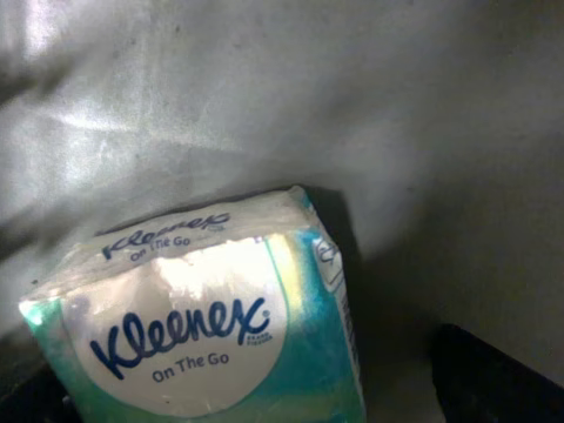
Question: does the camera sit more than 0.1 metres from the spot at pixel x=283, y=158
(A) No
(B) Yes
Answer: (A)

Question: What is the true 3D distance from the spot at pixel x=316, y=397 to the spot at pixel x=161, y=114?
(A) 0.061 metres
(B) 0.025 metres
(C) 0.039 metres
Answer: (A)

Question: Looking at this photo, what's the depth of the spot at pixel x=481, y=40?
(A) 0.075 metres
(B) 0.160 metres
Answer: (A)

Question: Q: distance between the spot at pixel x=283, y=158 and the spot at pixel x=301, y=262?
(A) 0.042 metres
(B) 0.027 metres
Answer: (B)

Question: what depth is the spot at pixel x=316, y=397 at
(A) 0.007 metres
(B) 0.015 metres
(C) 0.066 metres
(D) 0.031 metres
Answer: (C)

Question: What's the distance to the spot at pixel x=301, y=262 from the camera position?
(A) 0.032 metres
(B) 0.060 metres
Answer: (B)

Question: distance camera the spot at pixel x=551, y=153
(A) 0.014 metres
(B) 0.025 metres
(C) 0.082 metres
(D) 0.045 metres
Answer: (C)

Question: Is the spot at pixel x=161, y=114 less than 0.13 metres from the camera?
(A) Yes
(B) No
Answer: (A)

